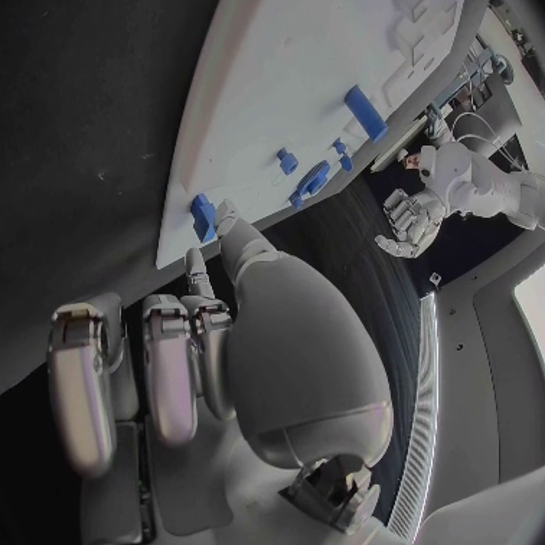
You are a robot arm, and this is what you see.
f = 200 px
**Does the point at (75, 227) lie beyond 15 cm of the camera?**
No.

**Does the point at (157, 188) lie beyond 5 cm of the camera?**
Yes.

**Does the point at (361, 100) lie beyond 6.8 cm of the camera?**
Yes.

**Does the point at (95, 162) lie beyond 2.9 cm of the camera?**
Yes.

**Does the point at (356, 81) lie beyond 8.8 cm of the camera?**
Yes.

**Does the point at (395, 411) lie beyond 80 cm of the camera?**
Yes.

